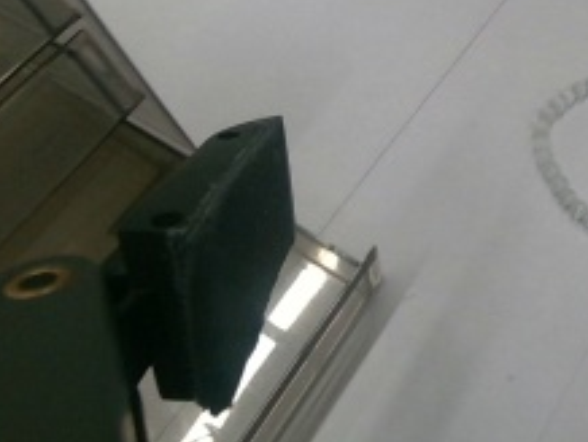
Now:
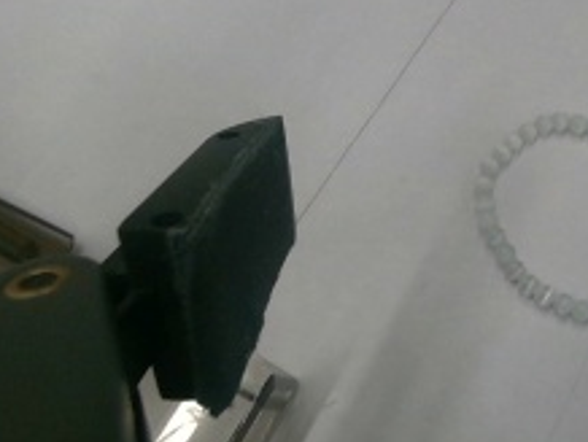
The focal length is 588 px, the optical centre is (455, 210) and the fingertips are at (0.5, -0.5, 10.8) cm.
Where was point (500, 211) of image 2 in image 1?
[555, 150]
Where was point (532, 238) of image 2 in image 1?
[582, 173]
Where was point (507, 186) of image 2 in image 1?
[561, 132]
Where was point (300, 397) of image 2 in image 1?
[384, 290]
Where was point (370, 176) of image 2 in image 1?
[445, 119]
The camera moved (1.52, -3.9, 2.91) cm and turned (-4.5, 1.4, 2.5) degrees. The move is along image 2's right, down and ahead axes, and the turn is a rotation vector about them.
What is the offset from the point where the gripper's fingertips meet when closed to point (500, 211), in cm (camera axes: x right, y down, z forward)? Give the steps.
Same point in image 1: (555, 150)
Lens distortion: small
Corrected for the turn = (555, 150) rotated by (4.5, -1.4, -2.5) degrees = (538, 99)
Disparity in y = 99 - 211 = -112 px
Pixels from centre = 99 - 210 = -111 px
Depth = (focal length * move down - pixels from centre * move ahead) / disparity = (588 * (-3.9) - (-111) * 2.91) / (-112) = (-2293.2 - (-323.01)) / (-112) = -1970.19 / (-112) = 17.6 cm
Right of the camera = (x - centre x) * depth / focal length = (500 - 455) * 17.6 / 588 = 1.3 cm
Down from the camera = (y - centre y) * depth / focal length = (211 - 210) * 17.6 / 588 = 0.0 cm
Offset = (right, down, depth) - fingertips = (1.3, 0.0, 17.6) - (0.5, -0.5, 10.8) = (0.8, 0.5, 6.8) cm
Between the fingers? no
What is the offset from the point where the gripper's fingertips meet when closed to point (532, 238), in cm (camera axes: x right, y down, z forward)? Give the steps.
Same point in image 1: (582, 173)
Lens distortion: small
Corrected for the turn = (582, 173) rotated by (4.5, -1.4, -2.5) degrees = (565, 121)
Disparity in y = 121 - 238 = -117 px
Pixels from centre = 121 - 210 = -89 px
Depth = (focal length * move down - pixels from centre * move ahead) / disparity = (588 * (-3.9) - (-89) * 2.91) / (-117) = (-2293.2 - (-258.99)) / (-117) = -2034.21 / (-117) = 17.4 cm
Right of the camera = (x - centre x) * depth / focal length = (532 - 455) * 17.4 / 588 = 2.3 cm
Down from the camera = (y - centre y) * depth / focal length = (238 - 210) * 17.4 / 588 = 0.8 cm
Offset = (right, down, depth) - fingertips = (2.3, 0.8, 17.4) - (0.5, -0.5, 10.8) = (1.8, 1.3, 6.6) cm
Between the fingers? no
